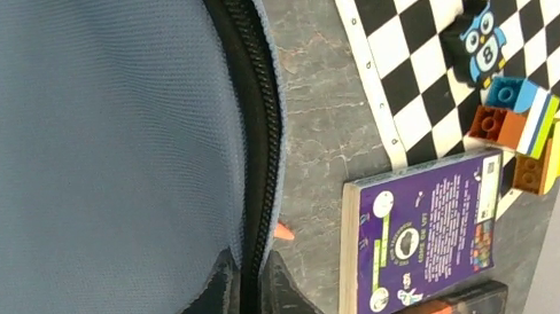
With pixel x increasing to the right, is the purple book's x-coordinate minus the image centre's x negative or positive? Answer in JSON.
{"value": "positive"}
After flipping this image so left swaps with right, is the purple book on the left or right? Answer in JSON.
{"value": "left"}
